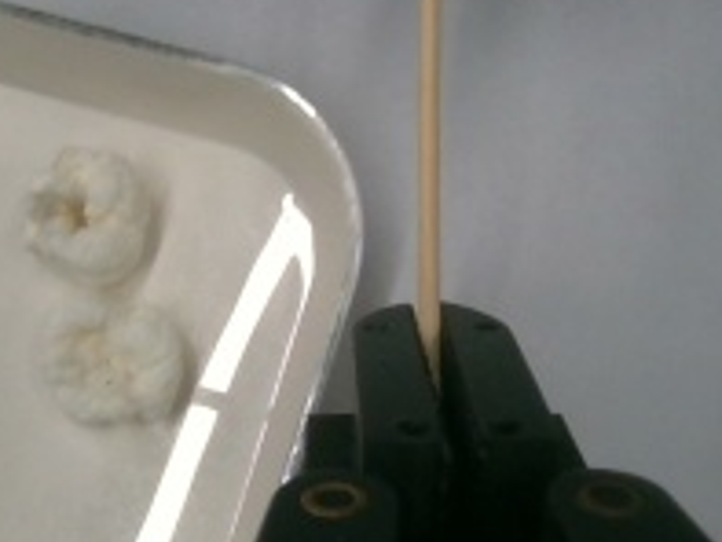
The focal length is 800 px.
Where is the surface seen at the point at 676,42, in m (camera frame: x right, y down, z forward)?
(0.058, -0.042, 0.151)

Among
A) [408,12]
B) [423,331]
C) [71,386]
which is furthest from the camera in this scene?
[408,12]

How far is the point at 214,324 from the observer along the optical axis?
140 mm

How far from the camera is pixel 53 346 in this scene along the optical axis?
0.431 ft

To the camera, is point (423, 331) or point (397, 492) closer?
point (397, 492)

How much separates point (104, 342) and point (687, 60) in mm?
116

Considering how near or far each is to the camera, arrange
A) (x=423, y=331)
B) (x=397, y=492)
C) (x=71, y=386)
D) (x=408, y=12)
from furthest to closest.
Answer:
(x=408, y=12) > (x=71, y=386) > (x=423, y=331) > (x=397, y=492)

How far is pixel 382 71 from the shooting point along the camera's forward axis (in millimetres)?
152

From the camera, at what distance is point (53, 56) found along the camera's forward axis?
0.465 ft

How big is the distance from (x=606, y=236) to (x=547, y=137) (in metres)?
0.021

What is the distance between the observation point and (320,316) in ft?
0.446

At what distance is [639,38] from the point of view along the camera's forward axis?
151 mm

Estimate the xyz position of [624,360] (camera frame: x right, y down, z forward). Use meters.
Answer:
(0.046, 0.016, 0.138)

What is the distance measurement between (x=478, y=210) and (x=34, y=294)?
82 mm

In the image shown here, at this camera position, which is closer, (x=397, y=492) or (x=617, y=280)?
(x=397, y=492)

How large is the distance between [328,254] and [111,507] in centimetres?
5.8

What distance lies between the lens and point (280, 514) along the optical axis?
6.7 centimetres

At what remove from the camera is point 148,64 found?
0.137 m

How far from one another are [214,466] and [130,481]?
0.015 m

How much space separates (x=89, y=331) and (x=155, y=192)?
2.9 centimetres

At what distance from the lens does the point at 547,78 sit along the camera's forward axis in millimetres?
150

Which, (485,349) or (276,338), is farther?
(276,338)

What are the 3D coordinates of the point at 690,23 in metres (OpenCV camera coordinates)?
(0.061, -0.045, 0.151)
